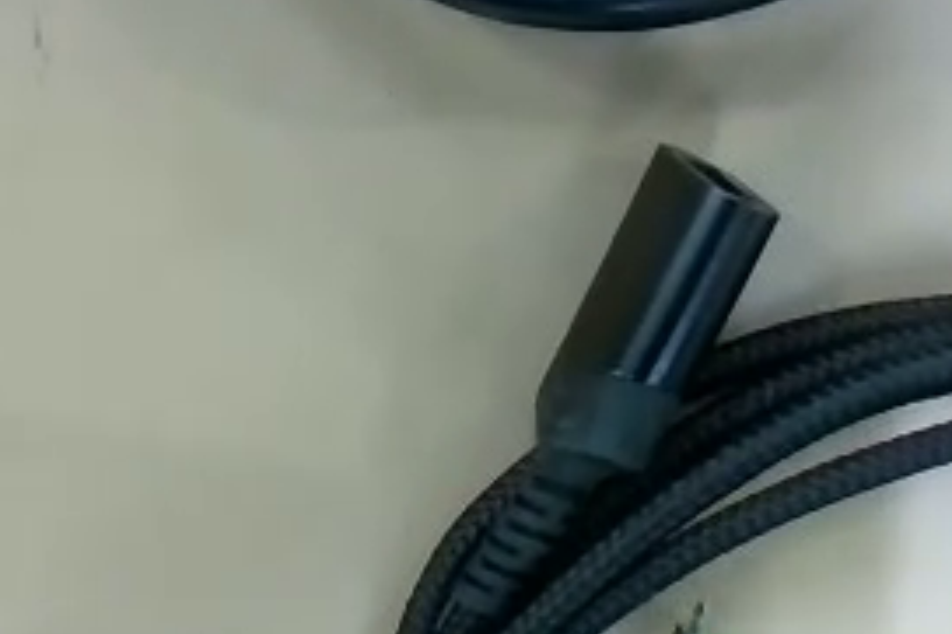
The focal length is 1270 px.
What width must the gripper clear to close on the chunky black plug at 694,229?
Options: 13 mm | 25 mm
13 mm

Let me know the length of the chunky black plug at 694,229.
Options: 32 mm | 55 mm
32 mm

